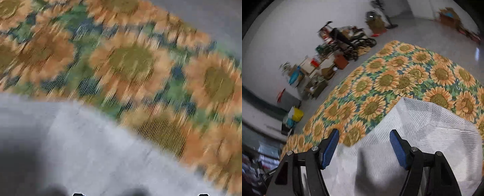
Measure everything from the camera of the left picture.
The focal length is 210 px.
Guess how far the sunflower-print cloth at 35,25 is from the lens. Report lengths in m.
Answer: 0.220 m
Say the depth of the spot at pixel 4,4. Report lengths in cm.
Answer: 24.2 cm
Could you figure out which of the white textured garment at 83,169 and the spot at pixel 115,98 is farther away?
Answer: the spot at pixel 115,98
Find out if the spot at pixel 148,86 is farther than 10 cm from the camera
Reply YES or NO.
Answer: YES
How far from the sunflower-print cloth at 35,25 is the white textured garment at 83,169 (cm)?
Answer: 17.4 cm
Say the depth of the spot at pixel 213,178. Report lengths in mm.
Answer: 166 mm
